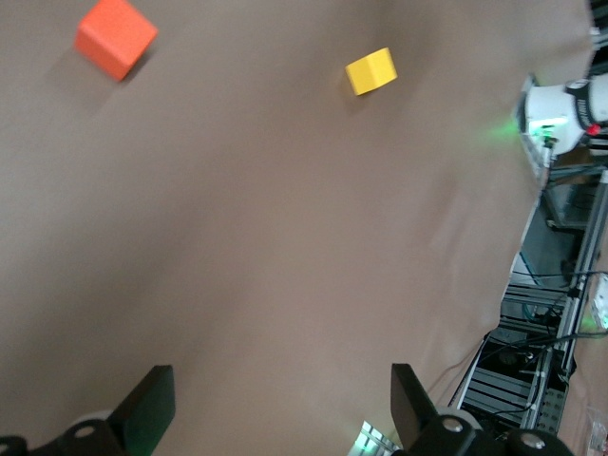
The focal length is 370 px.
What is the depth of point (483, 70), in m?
0.850
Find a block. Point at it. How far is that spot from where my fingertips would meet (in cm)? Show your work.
Where the fingertips would meet: pixel (283, 371), depth: about 16.4 cm
Block: pixel (372, 71), depth: about 55.5 cm
Forward = object depth - fingertip depth = 55.5 - 16.4 = 39.1 cm
Right of the fingertips: about 11.0 cm
Down from the fingertips: about -30.5 cm
Straight-line distance = sqrt(forward^2 + right^2 + down^2) = sqrt(39.1^2 + 11.0^2 + (-30.5)^2) = 50.8 cm
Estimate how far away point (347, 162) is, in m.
0.587
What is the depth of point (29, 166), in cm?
33.9
